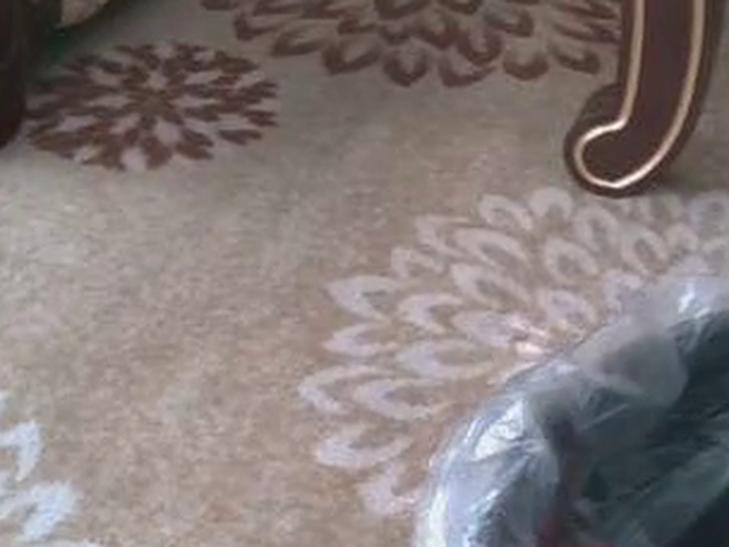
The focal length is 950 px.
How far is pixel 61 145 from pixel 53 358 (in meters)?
0.257

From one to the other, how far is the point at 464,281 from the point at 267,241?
147 millimetres

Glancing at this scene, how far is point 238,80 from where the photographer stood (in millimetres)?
888

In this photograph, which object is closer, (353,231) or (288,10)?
(353,231)

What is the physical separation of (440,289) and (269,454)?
185 millimetres

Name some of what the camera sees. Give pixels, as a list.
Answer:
- crinkly clear bag (622,409)

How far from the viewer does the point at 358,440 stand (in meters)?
0.550

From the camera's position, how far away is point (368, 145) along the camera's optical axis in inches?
31.68

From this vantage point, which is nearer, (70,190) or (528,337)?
(528,337)

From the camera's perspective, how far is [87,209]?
2.395 ft

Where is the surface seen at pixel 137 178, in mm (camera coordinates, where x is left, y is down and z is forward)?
(175, -71, 762)

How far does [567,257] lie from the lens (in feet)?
2.262

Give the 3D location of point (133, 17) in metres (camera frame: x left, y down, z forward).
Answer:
(0.225, -0.247, 0.980)

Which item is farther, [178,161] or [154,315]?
[178,161]

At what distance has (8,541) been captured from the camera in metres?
0.494

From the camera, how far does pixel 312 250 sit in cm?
69.3

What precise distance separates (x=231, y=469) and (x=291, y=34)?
21.38 inches

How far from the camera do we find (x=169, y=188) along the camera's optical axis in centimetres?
75.4
